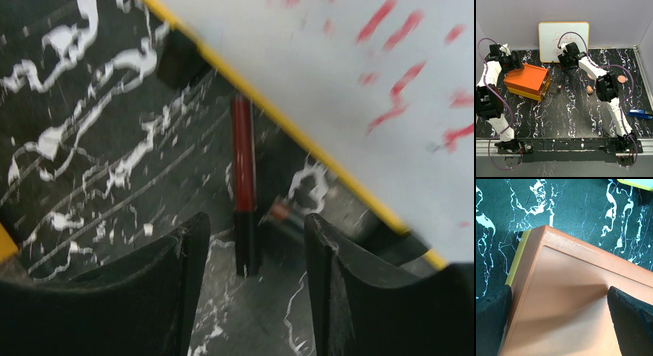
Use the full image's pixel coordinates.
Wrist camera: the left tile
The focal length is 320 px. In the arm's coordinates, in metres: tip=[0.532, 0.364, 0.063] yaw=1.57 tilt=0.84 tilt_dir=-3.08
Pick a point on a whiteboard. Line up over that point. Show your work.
Whiteboard: pixel (432, 81)
Spot straight below the gripper: (262, 208)
Error right in the picture ≈ 0.067 m
Error up in the picture ≈ 0.054 m
Picture right, in the arm's axes = (cos(yaw), sin(yaw)) = (cos(1.57), sin(1.57)) = (0.001, 1.000)
Picture up, in the arm's axes = (-sin(yaw), cos(yaw)) = (-1.000, 0.001)
Move = error right × picture right + error up × picture up = 0.067 × (0.001, 1.000) + 0.054 × (-1.000, 0.001) = (-0.054, 0.067) m
Goal = tip + move = (0.532, 0.364) + (-0.054, 0.067) = (0.478, 0.431) m
Distance to move = √((-0.054)² + 0.067²) = 0.086 m
Lined up to begin with (within 0.02 m)? 0.086 ≥ 0.02, so no
